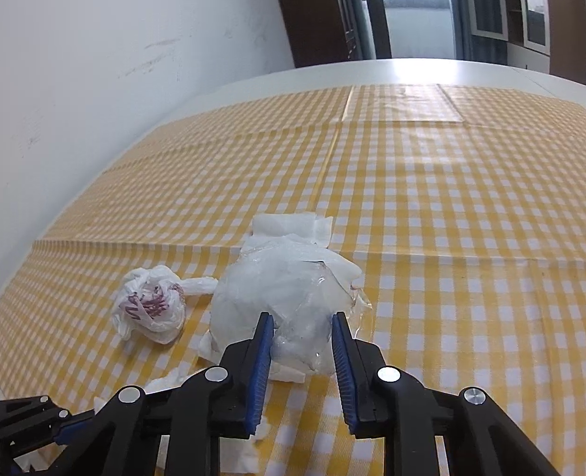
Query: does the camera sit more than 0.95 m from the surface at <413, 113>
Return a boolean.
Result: false
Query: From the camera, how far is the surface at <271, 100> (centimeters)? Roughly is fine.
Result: 62 cm
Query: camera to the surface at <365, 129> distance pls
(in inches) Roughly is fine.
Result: 15 in
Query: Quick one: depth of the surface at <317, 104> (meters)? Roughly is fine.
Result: 0.52 m
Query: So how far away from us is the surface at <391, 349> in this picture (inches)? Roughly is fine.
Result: 6 in
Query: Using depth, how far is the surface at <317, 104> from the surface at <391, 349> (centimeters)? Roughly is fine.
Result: 49 cm
